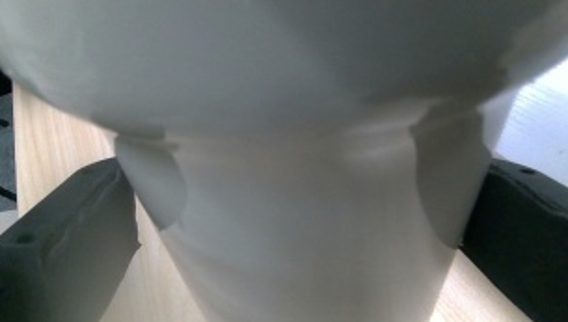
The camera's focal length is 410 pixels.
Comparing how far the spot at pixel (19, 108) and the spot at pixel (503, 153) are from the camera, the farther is the spot at pixel (19, 108).
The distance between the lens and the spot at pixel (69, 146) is 10.7 inches.
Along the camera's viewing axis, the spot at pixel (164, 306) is 7.1 inches out.
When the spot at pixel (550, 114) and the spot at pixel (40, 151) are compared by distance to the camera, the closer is the spot at pixel (550, 114).
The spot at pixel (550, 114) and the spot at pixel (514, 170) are 7.0 inches apart.
